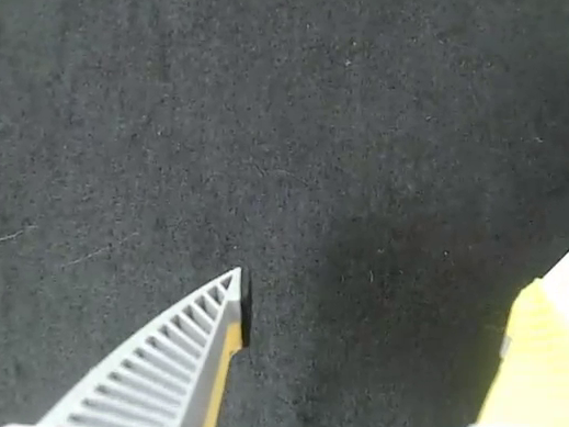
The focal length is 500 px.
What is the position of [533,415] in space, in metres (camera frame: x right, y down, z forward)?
(0.039, 0.032, 0.080)

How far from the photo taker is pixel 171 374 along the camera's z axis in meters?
0.091

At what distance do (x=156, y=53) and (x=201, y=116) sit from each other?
2.9cm

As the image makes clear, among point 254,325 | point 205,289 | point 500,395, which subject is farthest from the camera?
point 254,325

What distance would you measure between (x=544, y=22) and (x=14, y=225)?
19.5 centimetres

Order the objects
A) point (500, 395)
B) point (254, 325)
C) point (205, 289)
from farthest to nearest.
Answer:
point (254, 325)
point (205, 289)
point (500, 395)

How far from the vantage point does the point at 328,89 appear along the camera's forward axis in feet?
0.567

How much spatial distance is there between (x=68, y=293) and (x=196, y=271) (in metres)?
0.045

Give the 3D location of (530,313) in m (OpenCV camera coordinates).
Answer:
(0.047, 0.019, 0.098)

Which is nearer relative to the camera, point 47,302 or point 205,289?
point 205,289

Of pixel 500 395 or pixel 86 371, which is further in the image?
pixel 86 371

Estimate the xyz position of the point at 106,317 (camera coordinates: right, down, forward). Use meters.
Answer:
(-0.060, 0.035, 0.168)

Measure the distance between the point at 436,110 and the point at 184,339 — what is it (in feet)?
0.384

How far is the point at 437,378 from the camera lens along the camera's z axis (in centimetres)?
16.0

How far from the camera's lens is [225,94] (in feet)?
0.573

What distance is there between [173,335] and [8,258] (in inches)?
4.03

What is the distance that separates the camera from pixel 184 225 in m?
0.170

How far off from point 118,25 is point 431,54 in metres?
0.112

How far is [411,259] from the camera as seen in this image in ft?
0.540

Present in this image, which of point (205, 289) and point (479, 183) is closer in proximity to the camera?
point (205, 289)

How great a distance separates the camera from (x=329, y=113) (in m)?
0.172

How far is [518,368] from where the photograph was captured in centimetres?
8.8

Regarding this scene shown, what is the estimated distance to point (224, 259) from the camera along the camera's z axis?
16.8cm
